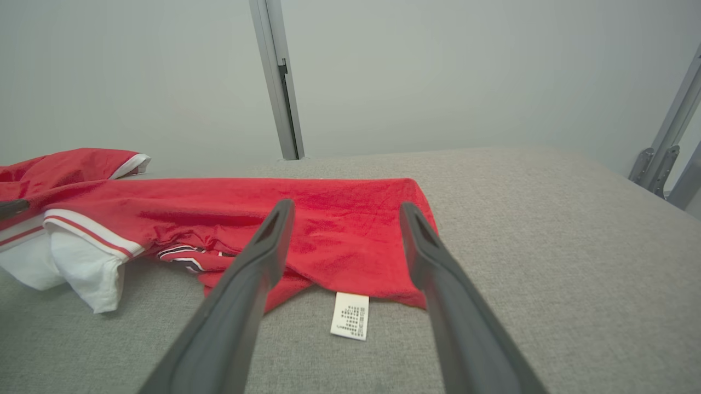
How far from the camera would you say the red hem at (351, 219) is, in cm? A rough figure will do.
26 cm

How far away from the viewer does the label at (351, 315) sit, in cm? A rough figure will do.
20 cm

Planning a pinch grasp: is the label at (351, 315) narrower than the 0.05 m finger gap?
Yep

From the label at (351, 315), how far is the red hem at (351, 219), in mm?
90 mm

